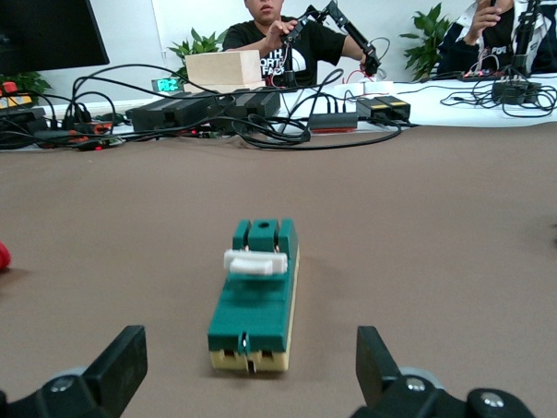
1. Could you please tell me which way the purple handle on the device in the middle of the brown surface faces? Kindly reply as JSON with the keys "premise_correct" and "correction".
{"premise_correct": false, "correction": "The handle on the device is white, not purple."}
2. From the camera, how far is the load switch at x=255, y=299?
216 millimetres.
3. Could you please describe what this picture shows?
A green and cream device with a white handle sits on a brown surface between two black gripper fingers, while people handle black robotic arms behind a white table covered in cables and electronics.
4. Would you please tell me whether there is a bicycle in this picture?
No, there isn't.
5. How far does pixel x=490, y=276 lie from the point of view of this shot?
263 millimetres.
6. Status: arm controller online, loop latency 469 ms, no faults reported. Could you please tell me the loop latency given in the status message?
469 ms
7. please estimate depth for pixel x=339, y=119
687 millimetres.
